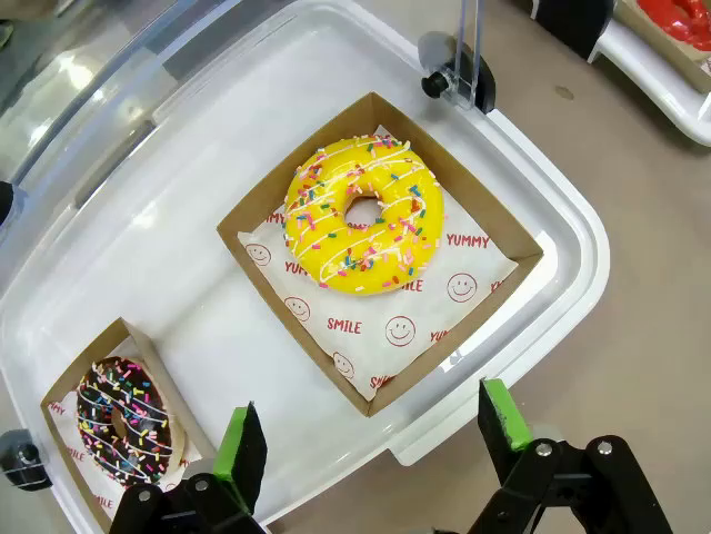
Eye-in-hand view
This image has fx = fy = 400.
### Need to know how much deeper the spot at pixel <308, 130> is than the spot at pixel <293, 501>.
4.3 cm

### Measured from the camera, is the spot at pixel <590, 305> farther than the chocolate sprinkled donut seen at <119, 421>? Return a boolean.
false

### Checking: how far is the chocolate sprinkled donut seen at <119, 421> from the spot at pixel <42, 253>?
17.1 cm

### Is the spot at pixel <628, 338> less than 10 cm from the camera? Return a boolean.
false

### Out of the spot at pixel <421, 362> and the spot at pixel <42, 253>, which is closer in?
the spot at pixel <421, 362>

